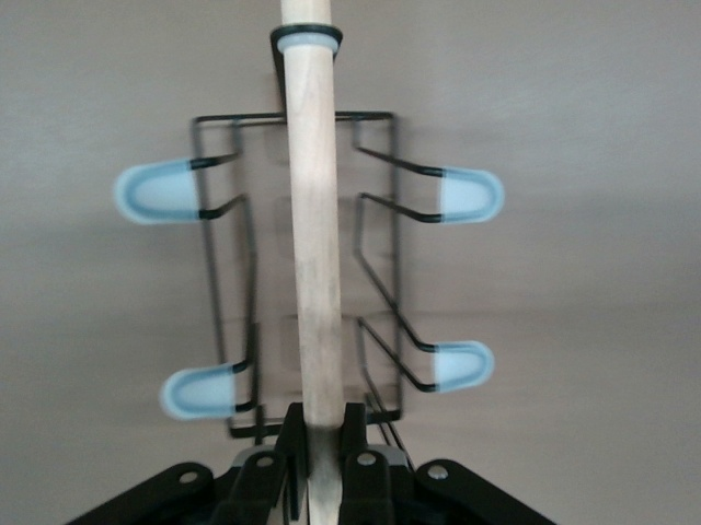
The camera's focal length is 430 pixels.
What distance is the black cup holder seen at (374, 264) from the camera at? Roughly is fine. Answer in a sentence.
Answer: The black cup holder seen at (374, 264) appears at a camera distance of 31 cm.
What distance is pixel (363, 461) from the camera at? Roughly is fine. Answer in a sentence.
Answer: Pixel (363, 461) appears at a camera distance of 12 cm.
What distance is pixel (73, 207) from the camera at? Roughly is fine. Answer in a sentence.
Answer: Pixel (73, 207) appears at a camera distance of 30 cm.
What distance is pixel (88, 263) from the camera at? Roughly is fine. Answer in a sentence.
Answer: Pixel (88, 263) appears at a camera distance of 31 cm.
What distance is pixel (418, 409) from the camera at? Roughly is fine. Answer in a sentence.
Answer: Pixel (418, 409) appears at a camera distance of 34 cm.
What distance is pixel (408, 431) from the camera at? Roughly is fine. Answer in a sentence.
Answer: Pixel (408, 431) appears at a camera distance of 34 cm.
